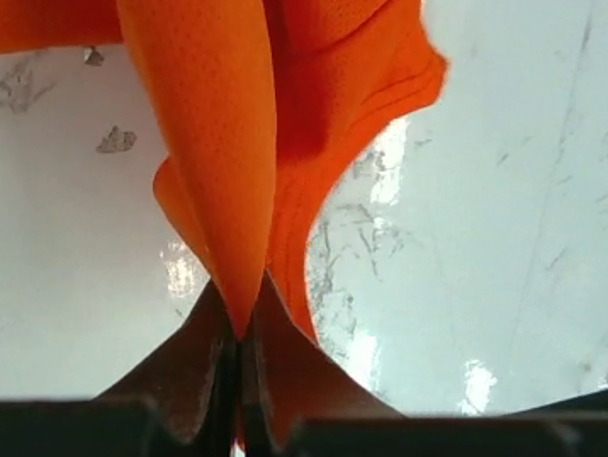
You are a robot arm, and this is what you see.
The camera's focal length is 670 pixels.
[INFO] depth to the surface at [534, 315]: 29.3 centimeters.
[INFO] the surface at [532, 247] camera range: 27.5 centimeters.
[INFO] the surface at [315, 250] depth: 22.8 centimeters.
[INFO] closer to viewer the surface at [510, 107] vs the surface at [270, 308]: The surface at [270, 308].
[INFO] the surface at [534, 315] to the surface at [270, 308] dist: 20.7 centimeters.
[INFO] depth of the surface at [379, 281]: 24.7 centimeters.
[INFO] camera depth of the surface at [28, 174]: 17.5 centimeters.
